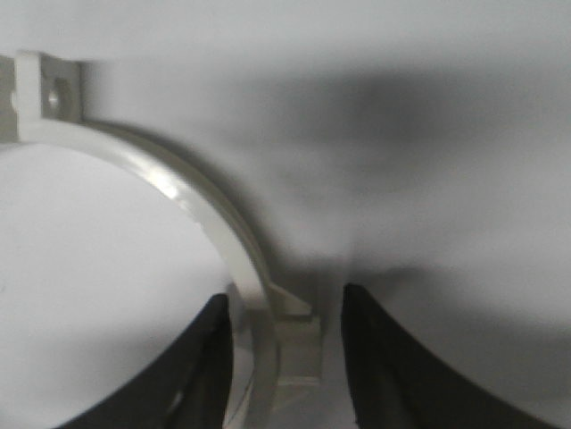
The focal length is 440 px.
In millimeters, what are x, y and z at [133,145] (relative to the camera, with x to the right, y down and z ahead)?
(-35, -14, 102)

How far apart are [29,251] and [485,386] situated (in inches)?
5.23

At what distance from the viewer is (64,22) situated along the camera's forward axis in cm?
11.2

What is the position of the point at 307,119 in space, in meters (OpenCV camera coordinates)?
(0.006, -0.022, 0.115)

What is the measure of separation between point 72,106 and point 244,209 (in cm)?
4.9

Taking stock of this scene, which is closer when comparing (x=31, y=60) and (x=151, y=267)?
(x=31, y=60)

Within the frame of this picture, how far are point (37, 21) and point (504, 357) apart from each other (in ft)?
0.502

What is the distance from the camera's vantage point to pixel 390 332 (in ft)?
0.290

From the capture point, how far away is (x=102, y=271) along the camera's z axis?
0.402ft

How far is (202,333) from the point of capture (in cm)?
9.0

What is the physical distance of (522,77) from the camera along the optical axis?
0.113 meters

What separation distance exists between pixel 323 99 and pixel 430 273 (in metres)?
0.055

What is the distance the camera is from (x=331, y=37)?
0.368ft

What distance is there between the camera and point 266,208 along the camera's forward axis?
0.119 m

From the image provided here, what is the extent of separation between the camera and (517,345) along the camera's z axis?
12.3 cm

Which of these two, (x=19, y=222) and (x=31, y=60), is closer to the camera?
(x=31, y=60)

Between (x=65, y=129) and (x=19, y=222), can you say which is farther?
(x=19, y=222)

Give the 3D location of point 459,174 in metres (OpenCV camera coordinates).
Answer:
(0.047, -0.008, 0.117)

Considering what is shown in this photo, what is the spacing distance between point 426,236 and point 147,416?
0.274 ft

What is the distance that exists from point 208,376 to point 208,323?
13mm

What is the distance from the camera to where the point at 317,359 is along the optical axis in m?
0.112
